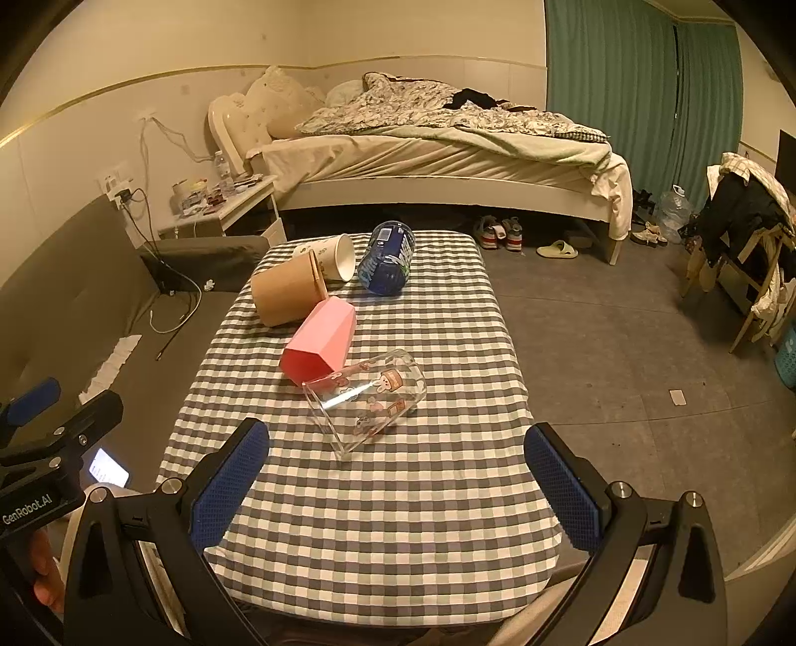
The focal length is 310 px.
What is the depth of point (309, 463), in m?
0.255
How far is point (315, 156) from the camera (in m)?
1.243
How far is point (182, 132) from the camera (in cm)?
91.0
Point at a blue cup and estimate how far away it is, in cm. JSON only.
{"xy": [388, 259], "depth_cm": 38.8}
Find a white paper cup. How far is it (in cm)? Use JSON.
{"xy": [333, 256], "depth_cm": 40.7}
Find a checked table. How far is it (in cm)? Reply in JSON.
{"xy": [398, 497], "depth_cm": 23.0}
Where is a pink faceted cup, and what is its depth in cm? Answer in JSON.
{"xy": [321, 342], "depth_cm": 28.7}
